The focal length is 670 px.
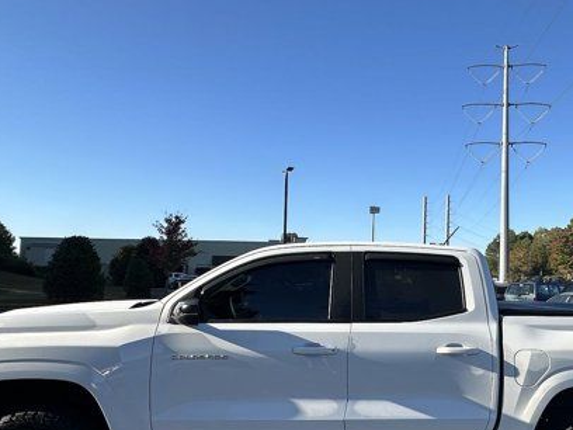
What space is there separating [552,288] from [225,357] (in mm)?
21198

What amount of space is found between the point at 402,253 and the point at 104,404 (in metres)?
2.10

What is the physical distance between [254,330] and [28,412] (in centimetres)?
144

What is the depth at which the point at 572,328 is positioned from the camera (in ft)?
13.6

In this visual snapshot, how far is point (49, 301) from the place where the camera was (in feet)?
92.3

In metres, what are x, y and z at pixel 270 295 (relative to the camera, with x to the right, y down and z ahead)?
(-0.10, 0.53, 4.33)

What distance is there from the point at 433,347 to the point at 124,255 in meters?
49.1

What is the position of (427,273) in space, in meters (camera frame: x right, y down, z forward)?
(0.94, 0.39, 4.38)

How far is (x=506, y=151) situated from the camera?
32612 mm

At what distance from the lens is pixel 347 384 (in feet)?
13.3

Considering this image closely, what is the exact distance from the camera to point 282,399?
4.06 metres

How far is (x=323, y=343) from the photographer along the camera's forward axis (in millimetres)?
4084

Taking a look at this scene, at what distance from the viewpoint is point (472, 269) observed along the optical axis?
4.35 metres

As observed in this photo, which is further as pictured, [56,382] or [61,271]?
[61,271]

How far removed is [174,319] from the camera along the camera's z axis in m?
4.20

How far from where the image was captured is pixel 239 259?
14.5 feet

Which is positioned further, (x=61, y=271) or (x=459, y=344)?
(x=61, y=271)

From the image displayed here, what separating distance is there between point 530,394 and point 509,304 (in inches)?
34.7

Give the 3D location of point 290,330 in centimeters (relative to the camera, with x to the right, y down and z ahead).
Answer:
(2, 73, 415)

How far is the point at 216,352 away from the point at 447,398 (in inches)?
57.1
